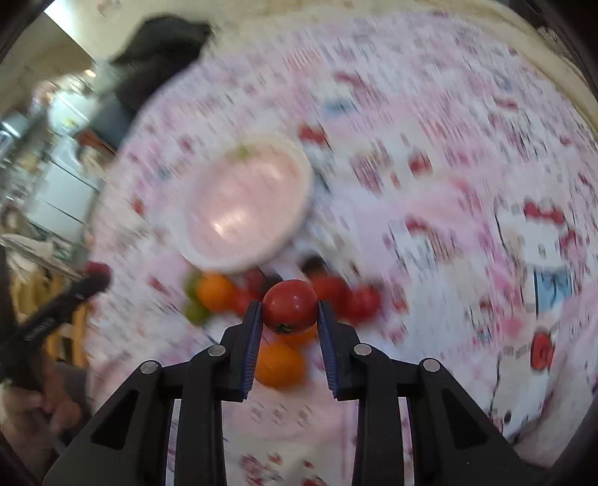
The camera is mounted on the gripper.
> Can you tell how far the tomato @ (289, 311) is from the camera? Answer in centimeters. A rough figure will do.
11 cm
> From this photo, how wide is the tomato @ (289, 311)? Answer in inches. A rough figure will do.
1 in
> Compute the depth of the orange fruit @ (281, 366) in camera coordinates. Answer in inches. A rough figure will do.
7 in
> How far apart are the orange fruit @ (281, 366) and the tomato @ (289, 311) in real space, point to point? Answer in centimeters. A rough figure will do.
9 cm
